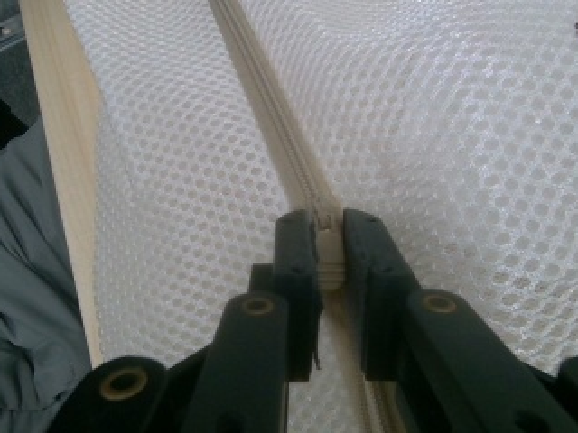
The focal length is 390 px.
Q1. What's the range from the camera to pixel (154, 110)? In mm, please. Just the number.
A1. 142

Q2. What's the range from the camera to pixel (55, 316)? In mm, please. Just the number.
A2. 212

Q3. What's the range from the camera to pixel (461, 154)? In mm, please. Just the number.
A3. 121

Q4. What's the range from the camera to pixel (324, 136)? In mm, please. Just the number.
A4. 126

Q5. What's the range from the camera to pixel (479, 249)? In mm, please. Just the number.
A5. 100

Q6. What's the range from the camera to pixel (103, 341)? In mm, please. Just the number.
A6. 132

